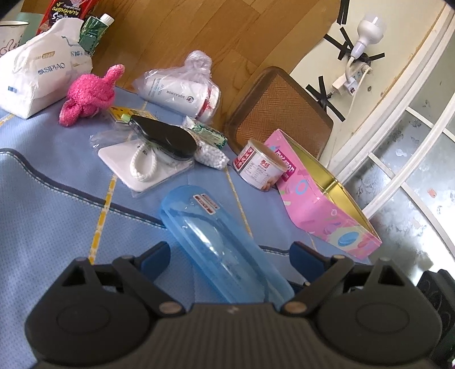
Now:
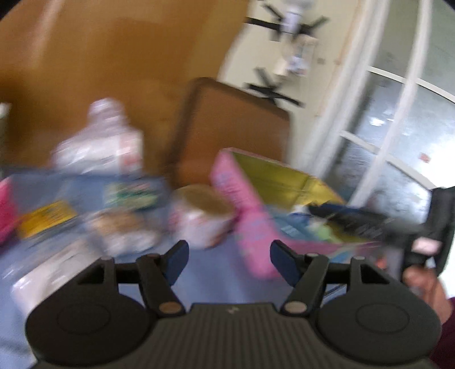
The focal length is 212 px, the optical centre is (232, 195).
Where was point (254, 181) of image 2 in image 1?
hidden
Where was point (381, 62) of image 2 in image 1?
[418, 106]
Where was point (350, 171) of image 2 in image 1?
[367, 188]
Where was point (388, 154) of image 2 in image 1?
[403, 181]
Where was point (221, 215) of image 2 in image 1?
[279, 165]
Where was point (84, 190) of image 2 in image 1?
[163, 114]
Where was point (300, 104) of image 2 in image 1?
[343, 118]
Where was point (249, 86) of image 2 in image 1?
[309, 88]
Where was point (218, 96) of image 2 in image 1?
[285, 87]
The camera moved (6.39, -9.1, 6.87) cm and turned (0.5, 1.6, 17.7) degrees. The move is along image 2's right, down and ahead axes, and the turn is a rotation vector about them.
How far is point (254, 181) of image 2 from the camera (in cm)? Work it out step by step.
Match in image 1: hidden, so can't triangulate
Depth by eye ≈ 53.5 cm
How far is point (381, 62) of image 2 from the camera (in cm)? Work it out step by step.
Match in image 1: (418, 106)
Lens distortion: too large to triangulate
Depth by eye ≈ 48.4 cm
